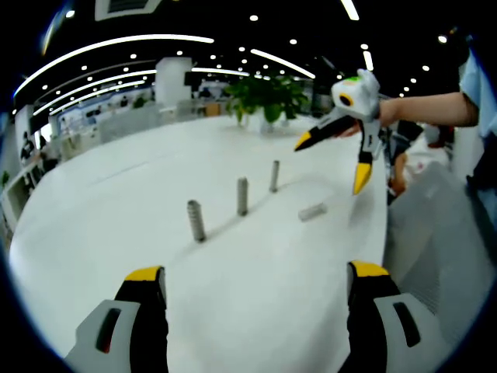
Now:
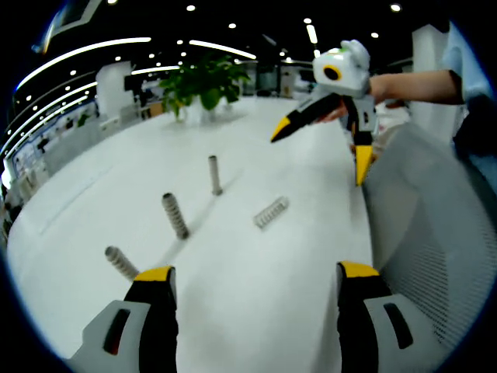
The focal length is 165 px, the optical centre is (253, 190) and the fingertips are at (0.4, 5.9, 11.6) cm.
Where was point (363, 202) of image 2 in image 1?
[385, 217]
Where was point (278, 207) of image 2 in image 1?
[317, 211]
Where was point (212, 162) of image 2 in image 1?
[275, 165]
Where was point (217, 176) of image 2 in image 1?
[276, 177]
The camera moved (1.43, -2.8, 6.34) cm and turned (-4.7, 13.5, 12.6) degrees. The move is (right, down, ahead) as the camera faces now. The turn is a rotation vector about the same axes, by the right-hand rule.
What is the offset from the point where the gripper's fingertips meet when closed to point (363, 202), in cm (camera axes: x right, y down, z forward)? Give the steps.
Match in image 1: (385, 217)
Lens distortion: too large to triangulate
Estimated depth ≈ 22.1 cm
Right of the camera ≈ 17.4 cm
Down from the camera ≈ 1.9 cm
From the fingertips = (right, down, depth) - fingertips = (17.4, 1.9, 22.1) - (0.4, 5.9, 11.6) = (17.0, -4.0, 10.5) cm
Between the fingers? no
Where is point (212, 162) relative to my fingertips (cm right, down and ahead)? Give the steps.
Match in image 1: (275, 165)
Lens distortion: too large to triangulate
Estimated depth ≈ 20.8 cm
Right of the camera ≈ -5.3 cm
Down from the camera ≈ -3.7 cm
From the fingertips = (right, down, depth) - fingertips = (-5.3, -3.7, 20.8) - (0.4, 5.9, 11.6) = (-5.7, -9.6, 9.2) cm
Between the fingers? no
